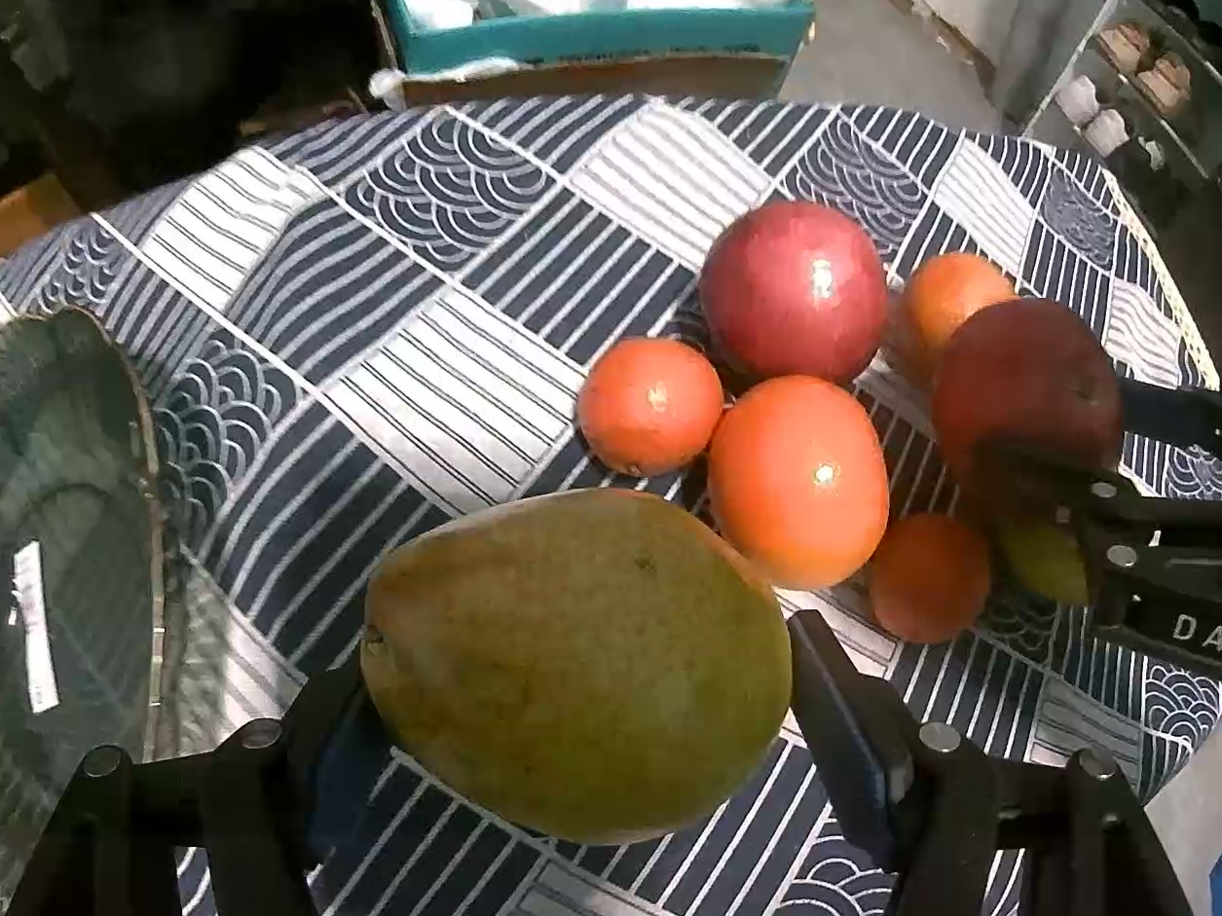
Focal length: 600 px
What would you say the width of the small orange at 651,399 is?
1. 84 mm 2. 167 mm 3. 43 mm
3.
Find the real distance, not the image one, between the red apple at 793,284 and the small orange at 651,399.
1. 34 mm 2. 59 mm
2.
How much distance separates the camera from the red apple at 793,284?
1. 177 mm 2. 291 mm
1.
